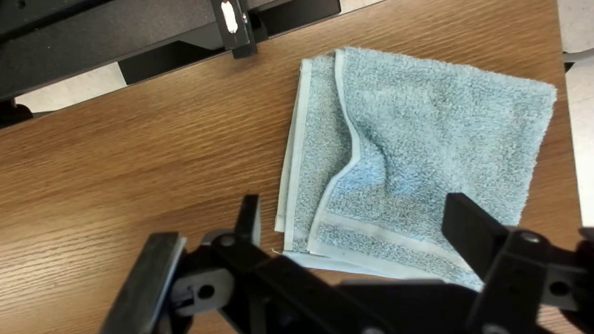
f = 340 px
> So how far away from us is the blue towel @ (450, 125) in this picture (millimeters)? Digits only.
245
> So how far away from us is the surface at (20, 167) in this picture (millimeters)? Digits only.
285
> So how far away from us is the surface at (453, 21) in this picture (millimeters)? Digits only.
244
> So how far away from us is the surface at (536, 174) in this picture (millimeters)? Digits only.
268
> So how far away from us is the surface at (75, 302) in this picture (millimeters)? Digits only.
316
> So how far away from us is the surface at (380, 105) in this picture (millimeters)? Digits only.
246
